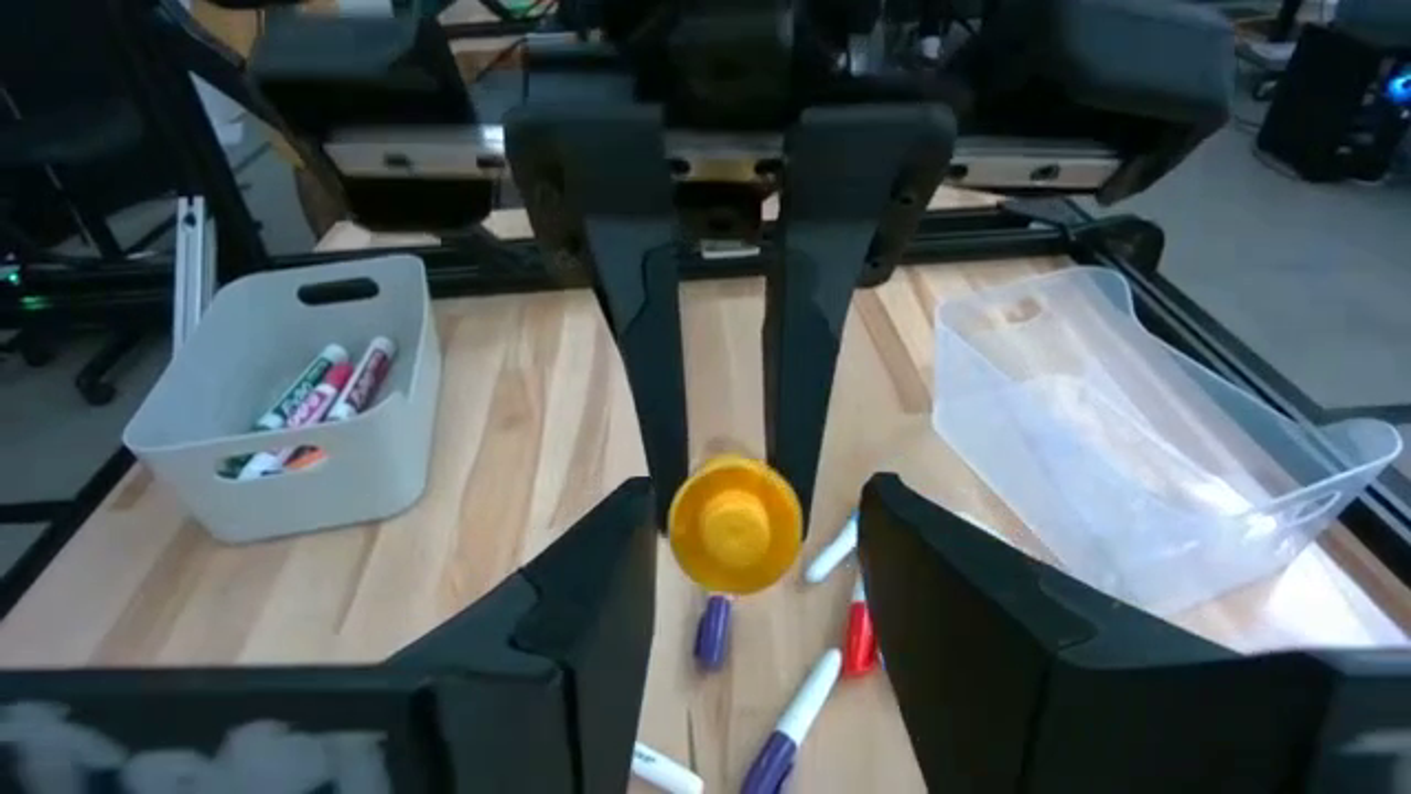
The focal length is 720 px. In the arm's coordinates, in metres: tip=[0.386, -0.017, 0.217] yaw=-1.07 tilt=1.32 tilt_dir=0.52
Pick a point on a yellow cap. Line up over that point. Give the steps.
Yellow cap: at (737, 517)
Where the gripper would land: (770, 517)
Error right in the picture ≈ -0.005 m
Error up in the picture ≈ -0.011 m
Picture right, in the arm's axes = (cos(yaw), sin(yaw)) = (cos(-1.07), sin(-1.07)) = (0.480, -0.877)
Picture up, in the arm's axes = (-sin(yaw), cos(yaw)) = (0.877, 0.480)
Move = error right × picture right + error up × picture up = -0.005 × (0.480, -0.877) + (-0.011) × (0.877, 0.480) = (-0.012, -0.001) m
Goal = tip + move = (0.386, -0.017) + (-0.012, -0.001) = (0.374, -0.018) m
Length of the move = √((-0.012)² + (-0.001)²) = 0.012 m
Lined up before the move (within 0.02 m)? 0.012 < 0.02, so yes
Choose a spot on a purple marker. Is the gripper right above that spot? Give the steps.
Purple marker: at (772, 764)
Where the gripper would land: (770, 517)
Error right in the picture ≈ 0.000 m
Error up in the picture ≈ 0.075 m (as if seen from straight overhead; perspective puts the point's pixel below the landing spot)
Picture right, in the arm's axes = (cos(yaw), sin(yaw)) = (cos(-1.07), sin(-1.07)) = (0.480, -0.877)
Picture up, in the arm's axes = (-sin(yaw), cos(yaw)) = (0.877, 0.480)
Move = error right × picture right + error up × picture up = 0.000 × (0.480, -0.877) + 0.075 × (0.877, 0.480) = (0.066, 0.036) m
Goal = tip + move = (0.386, -0.017) + (0.066, 0.036) = (0.452, 0.019) m
Length of the move = √(0.066² + 0.036²) = 0.075 m
Lined up (within 0.02 m)? 0.075 ≥ 0.02, so no
